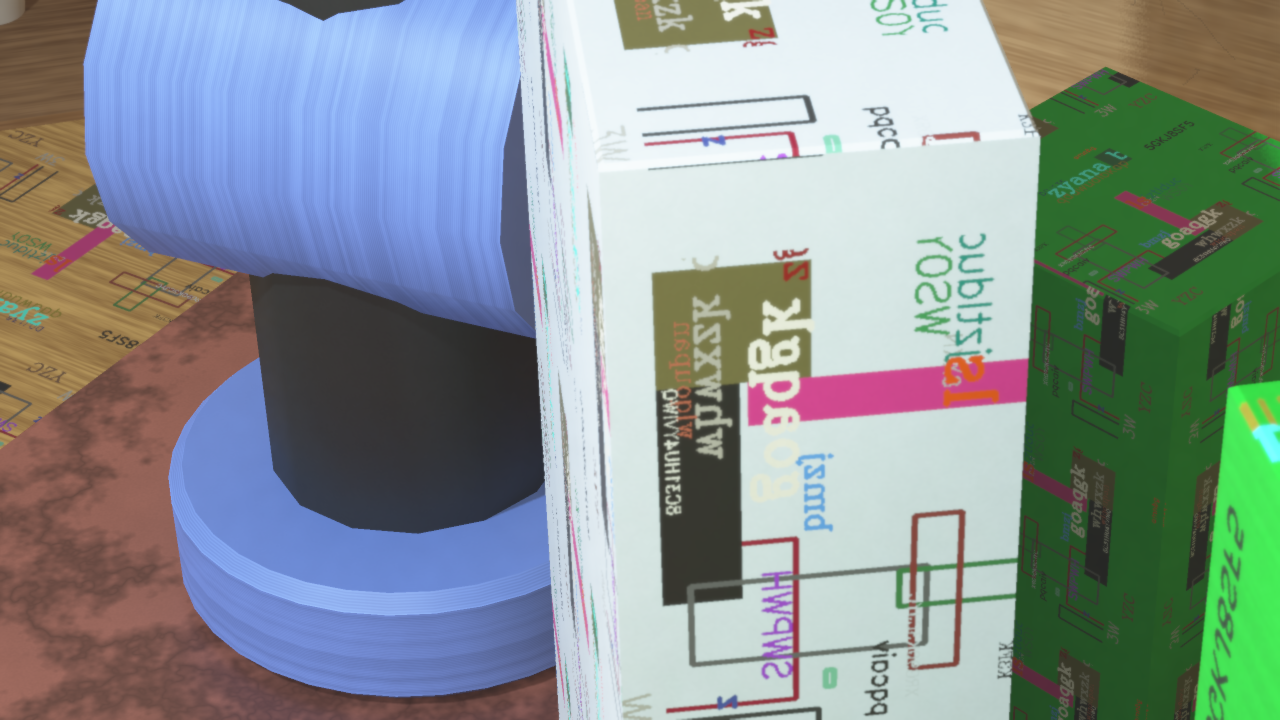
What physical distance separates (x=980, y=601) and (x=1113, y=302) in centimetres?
12.6

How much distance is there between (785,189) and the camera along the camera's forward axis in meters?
0.407

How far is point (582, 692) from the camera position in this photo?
59.4cm

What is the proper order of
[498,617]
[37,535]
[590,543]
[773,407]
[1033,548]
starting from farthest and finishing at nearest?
1. [37,535]
2. [498,617]
3. [1033,548]
4. [590,543]
5. [773,407]

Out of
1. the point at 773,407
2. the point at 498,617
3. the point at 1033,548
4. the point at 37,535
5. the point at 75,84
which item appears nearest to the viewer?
the point at 773,407

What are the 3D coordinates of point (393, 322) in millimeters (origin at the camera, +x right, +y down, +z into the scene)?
(-60, -9, 739)

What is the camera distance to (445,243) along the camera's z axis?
0.698m

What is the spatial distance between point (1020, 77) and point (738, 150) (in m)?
0.656

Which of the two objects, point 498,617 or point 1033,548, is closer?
point 1033,548

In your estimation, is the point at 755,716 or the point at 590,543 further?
the point at 590,543

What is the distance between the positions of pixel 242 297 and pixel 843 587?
510 millimetres

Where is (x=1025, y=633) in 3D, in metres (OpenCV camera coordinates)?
(0.080, 0.057, 0.624)

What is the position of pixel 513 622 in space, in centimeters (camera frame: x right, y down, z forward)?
(-3.2, 6.7, 76.5)

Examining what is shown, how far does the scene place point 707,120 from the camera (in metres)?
0.411

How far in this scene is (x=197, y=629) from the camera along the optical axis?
80.2cm

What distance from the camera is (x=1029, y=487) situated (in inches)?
23.75

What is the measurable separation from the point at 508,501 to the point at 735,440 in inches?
14.05

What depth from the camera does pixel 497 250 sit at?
0.692 m

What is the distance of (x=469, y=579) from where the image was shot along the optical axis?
29.93 inches

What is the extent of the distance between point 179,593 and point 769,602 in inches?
15.53

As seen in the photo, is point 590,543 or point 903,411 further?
point 590,543

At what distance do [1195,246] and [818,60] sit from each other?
6.87 inches

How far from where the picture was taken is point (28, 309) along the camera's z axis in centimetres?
215.7
